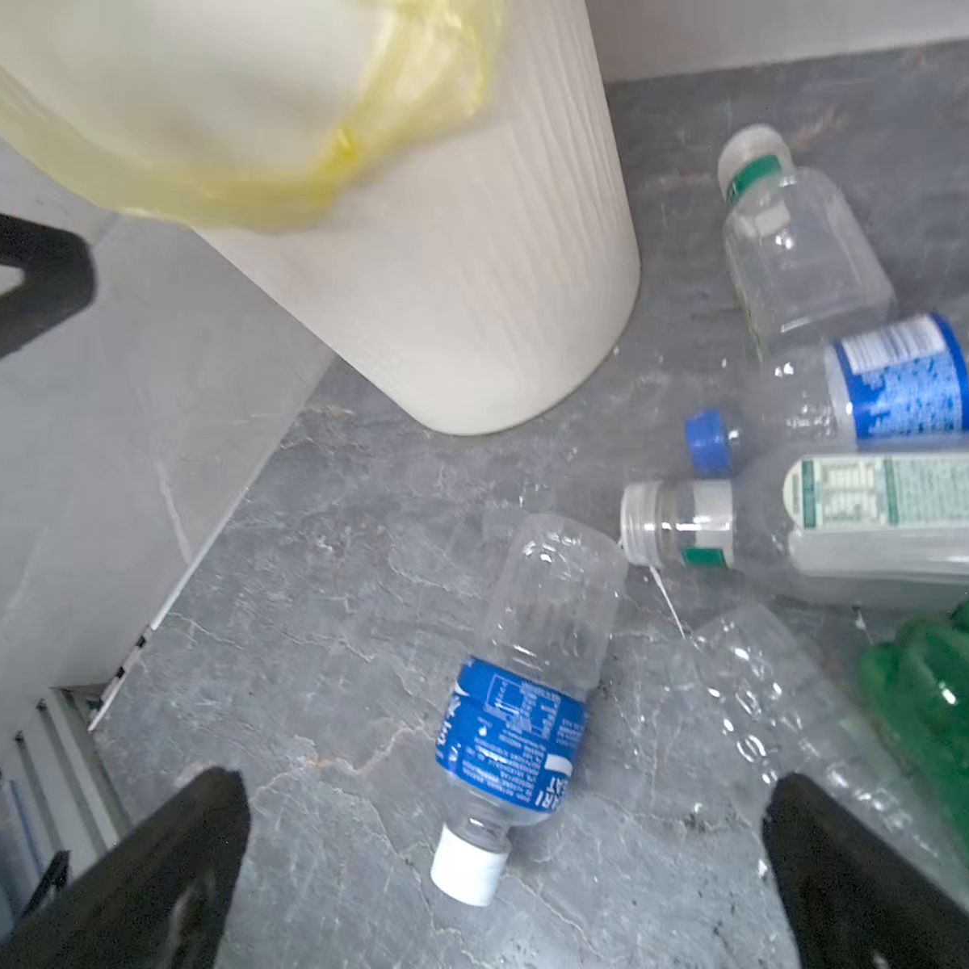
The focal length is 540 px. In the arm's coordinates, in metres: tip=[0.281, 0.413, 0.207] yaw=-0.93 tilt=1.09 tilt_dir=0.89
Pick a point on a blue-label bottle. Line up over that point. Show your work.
Blue-label bottle: pixel (523, 705)
Spot straight below the gripper: (687, 827)
Gap right in the image: about -0.051 m
Gap up in the image: about 0.043 m
Image right, in the arm's axes = (cos(yaw), sin(yaw)) = (cos(-0.93), sin(-0.93)) = (0.598, -0.802)
Image up, in the arm's axes = (-sin(yaw), cos(yaw)) = (0.802, 0.598)
Move = gap right * image right + gap up * image up = -0.051 * (0.598, -0.802) + 0.043 * (0.802, 0.598) = (0.004, 0.067) m
New position = tip + move = (0.281, 0.413) + (0.004, 0.067) = (0.285, 0.480) m
Distance to move = sqrt(0.004^2 + 0.067^2) = 0.067 m
Lined up before the move (within 0.02 m)? 0.067 >= 0.02, so no
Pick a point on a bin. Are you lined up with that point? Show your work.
Bin: pixel (501, 277)
Spot straight below the gripper: (687, 827)
Gap right in the image: about -0.033 m
Gap up in the image: about 0.230 m
Image right, in the arm's axes = (cos(yaw), sin(yaw)) = (cos(-0.93), sin(-0.93)) = (0.598, -0.802)
Image up, in the arm's axes = (-sin(yaw), cos(yaw)) = (0.802, 0.598)
Move = gap right * image right + gap up * image up = -0.033 * (0.598, -0.802) + 0.230 * (0.802, 0.598) = (0.165, 0.164) m
New position = tip + move = (0.281, 0.413) + (0.165, 0.164) = (0.446, 0.577) m
Distance to move = sqrt(0.165^2 + 0.164^2) = 0.233 m
Lined up (within 0.02 m)? 0.233 >= 0.02, so no
